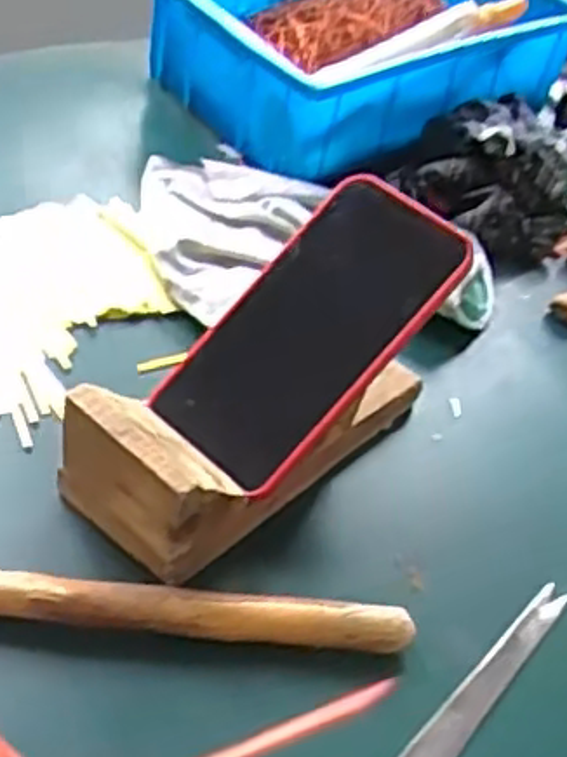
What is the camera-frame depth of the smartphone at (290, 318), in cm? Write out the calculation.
Opposite edges: (426, 209), (202, 458)
Real size parallel to the image plane ≈ 16.6 cm
Size in pixels = sqrt((426 - 202)^2 + (458 - 209)^2) = 335 px
Focal length ≈ 1010 px
Distance = focal length * real size / size in pixels = 1010 * 16.6 / 335 = 50.0 cm
